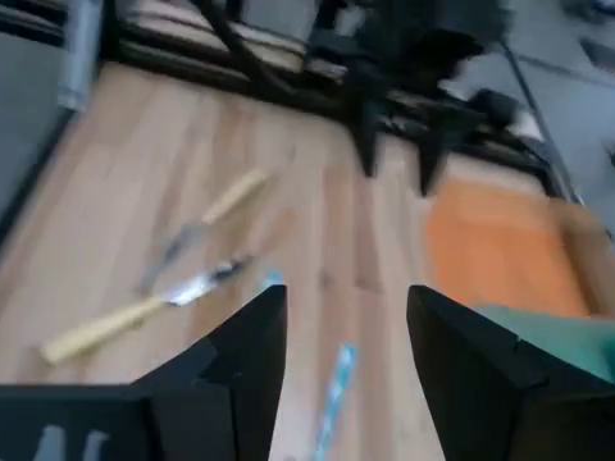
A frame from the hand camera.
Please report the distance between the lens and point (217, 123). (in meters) Roughly 0.584 metres
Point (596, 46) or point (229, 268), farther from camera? Point (596, 46)
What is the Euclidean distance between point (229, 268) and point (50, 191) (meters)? Roughly 0.213 metres
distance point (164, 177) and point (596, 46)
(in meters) Roughly 4.228 metres
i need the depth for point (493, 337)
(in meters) Roughly 0.075 metres
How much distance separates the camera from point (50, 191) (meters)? Roughly 0.451 metres
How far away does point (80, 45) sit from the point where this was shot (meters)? Roughly 0.502 metres
